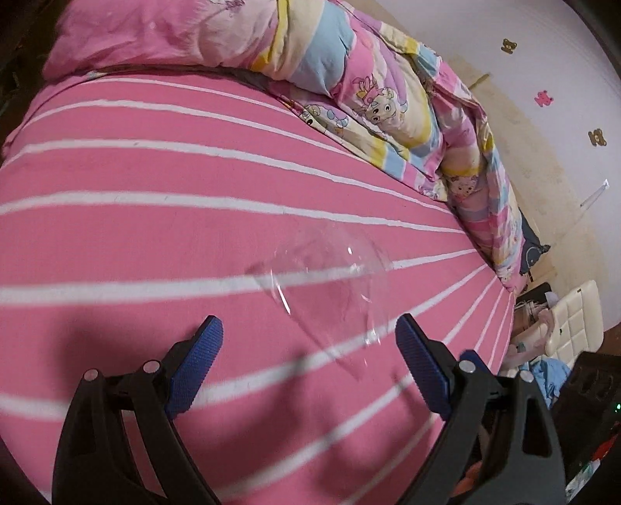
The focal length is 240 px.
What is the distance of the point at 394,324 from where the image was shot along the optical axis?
238 mm

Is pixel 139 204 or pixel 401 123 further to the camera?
pixel 401 123

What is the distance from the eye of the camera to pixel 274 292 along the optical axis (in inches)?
6.82

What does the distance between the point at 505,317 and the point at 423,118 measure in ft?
2.355

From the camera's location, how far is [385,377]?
7.76 inches

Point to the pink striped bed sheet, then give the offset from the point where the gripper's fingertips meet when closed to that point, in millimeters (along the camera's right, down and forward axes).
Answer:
[136,233], offset (-111, -47, -6)

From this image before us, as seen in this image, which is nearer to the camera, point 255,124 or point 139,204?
point 139,204

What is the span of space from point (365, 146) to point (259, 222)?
11.43 inches

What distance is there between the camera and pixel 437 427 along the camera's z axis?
7.78 inches

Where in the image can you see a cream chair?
(571, 326)

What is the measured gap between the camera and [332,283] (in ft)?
0.695

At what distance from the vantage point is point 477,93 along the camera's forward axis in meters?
1.200

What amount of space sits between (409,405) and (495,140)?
6.150ft

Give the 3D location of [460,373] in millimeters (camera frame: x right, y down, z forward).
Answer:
(56, 44, 66)

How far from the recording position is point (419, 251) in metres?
0.360

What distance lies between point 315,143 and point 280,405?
0.321 m

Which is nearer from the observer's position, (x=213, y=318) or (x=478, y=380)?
(x=478, y=380)

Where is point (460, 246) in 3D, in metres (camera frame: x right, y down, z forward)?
(0.407, -0.016, 0.550)

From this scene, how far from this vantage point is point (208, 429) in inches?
3.92
